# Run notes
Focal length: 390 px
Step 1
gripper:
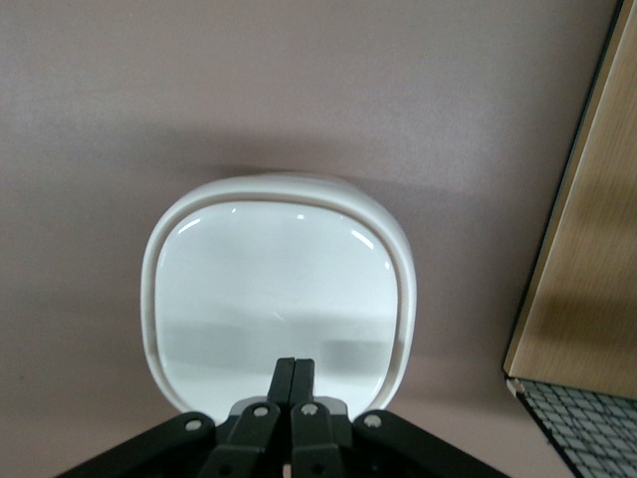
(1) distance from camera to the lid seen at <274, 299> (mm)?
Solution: 179
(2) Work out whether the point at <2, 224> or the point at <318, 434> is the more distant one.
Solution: point at <2, 224>
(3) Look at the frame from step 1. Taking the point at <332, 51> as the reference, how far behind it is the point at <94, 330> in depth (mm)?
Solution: 60
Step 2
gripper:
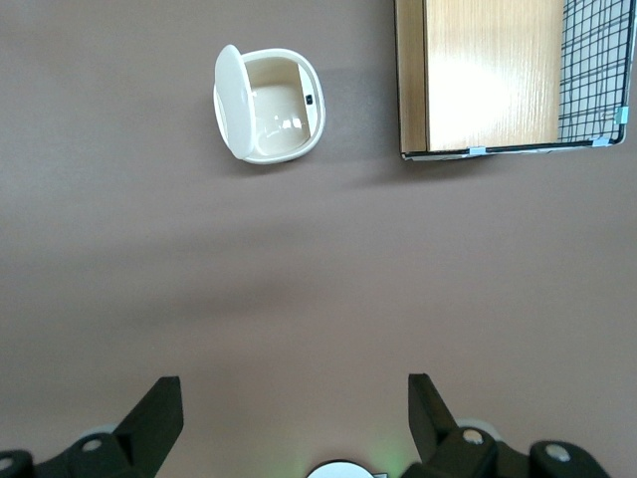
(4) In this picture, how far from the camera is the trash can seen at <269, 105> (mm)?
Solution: 569
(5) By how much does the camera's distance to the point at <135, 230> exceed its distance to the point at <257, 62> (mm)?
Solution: 159
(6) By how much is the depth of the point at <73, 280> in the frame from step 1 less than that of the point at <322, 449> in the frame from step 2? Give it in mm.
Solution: 384
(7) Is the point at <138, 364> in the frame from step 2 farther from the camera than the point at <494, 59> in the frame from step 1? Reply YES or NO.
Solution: YES
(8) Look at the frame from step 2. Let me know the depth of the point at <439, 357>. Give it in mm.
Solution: 681
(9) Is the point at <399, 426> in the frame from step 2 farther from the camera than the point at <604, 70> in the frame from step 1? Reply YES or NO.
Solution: YES
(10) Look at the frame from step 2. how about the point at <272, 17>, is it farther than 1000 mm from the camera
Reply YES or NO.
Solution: NO
